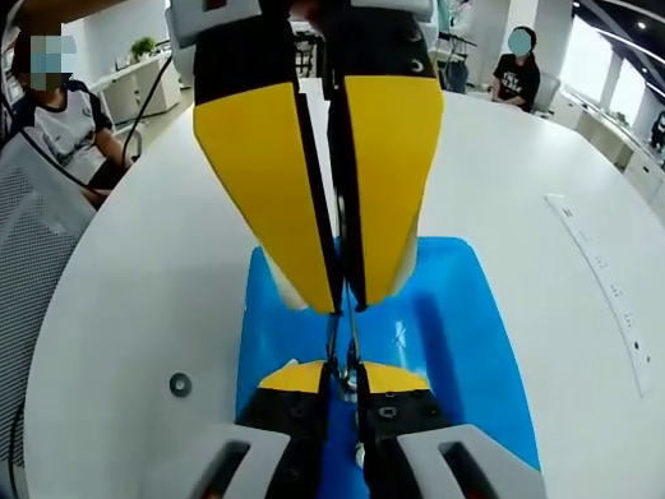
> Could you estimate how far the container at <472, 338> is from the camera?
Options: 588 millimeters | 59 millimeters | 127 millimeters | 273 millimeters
127 millimeters
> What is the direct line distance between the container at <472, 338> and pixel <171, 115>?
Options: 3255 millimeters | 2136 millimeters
3255 millimeters
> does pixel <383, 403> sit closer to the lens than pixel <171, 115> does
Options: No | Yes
Yes
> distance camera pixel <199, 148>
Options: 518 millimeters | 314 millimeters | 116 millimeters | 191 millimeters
314 millimeters
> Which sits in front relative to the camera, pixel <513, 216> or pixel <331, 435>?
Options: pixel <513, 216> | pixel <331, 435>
pixel <331, 435>
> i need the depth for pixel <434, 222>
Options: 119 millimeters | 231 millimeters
231 millimeters
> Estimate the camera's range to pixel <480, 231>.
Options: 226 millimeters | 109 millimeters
226 millimeters
